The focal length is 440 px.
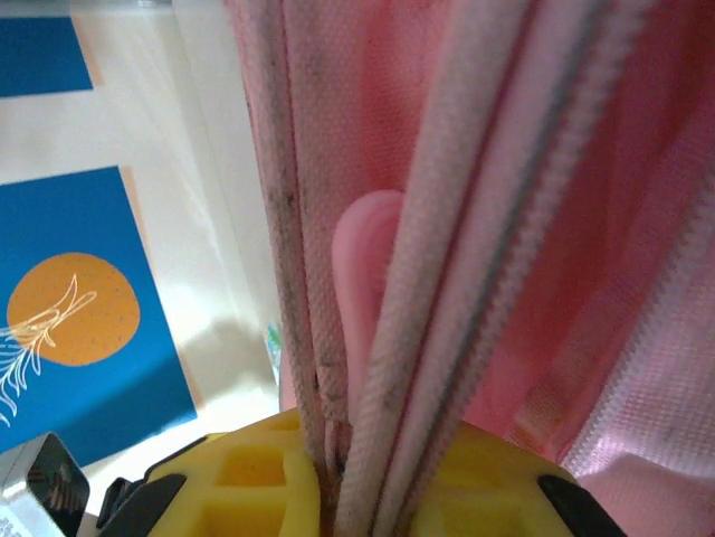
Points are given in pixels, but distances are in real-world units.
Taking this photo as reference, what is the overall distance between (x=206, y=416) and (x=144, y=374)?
12.3 centimetres

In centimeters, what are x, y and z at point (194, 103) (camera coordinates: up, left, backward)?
(25.8, 25.1, -68.3)

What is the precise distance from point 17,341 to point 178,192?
29.9 centimetres

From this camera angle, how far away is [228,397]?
73.5cm

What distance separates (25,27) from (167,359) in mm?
496

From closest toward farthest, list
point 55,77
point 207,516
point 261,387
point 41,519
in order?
point 207,516 < point 41,519 < point 55,77 < point 261,387

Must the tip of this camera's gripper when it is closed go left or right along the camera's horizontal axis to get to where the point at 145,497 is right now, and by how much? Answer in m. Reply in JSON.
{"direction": "left", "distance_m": 0.030}

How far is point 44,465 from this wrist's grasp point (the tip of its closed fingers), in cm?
19.9

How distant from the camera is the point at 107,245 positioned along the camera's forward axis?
640mm

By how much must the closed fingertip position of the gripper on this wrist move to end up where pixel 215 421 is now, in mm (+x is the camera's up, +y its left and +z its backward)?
(-220, 235, -633)

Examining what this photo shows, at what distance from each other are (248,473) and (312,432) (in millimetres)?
15

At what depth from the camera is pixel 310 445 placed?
0.069m

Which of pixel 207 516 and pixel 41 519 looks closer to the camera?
pixel 207 516

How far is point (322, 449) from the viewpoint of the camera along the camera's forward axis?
2.70 inches

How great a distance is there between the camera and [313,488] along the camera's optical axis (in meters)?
0.061

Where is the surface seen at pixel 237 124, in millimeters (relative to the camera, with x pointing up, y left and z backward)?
(168, 138, -512)

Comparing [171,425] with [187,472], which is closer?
[187,472]

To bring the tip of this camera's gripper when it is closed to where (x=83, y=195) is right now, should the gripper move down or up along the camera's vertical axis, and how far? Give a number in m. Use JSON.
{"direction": "up", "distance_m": 0.138}

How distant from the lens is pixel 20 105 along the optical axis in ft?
1.911

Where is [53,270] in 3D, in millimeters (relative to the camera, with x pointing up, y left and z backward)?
(-2, 423, -609)

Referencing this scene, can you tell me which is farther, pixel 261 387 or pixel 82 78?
pixel 261 387

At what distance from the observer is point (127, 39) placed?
63.6 cm

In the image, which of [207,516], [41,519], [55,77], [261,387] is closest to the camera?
[207,516]

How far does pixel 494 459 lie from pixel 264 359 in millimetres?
727

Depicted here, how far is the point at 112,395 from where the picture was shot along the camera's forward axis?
2.133 feet

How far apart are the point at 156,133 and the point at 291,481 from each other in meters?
0.708

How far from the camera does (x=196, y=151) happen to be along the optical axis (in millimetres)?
689
